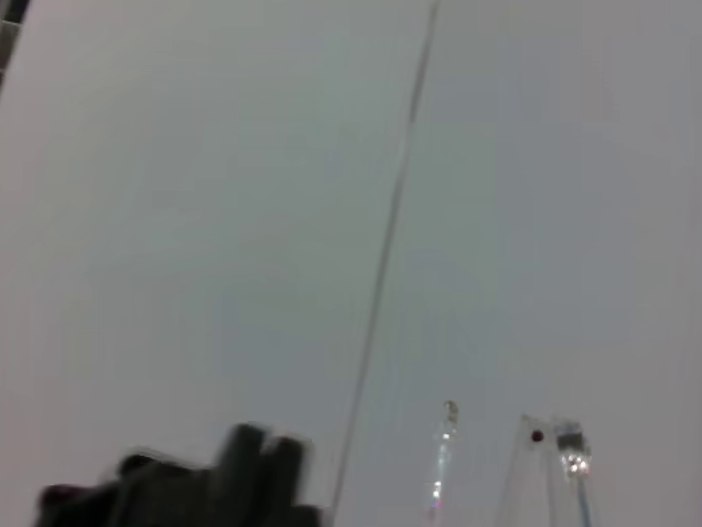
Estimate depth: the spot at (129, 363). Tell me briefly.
It's roughly 31.2 in from the lens.
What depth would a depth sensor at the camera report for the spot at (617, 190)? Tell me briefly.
Around 35.4 in.
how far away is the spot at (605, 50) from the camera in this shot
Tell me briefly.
36.9 in.
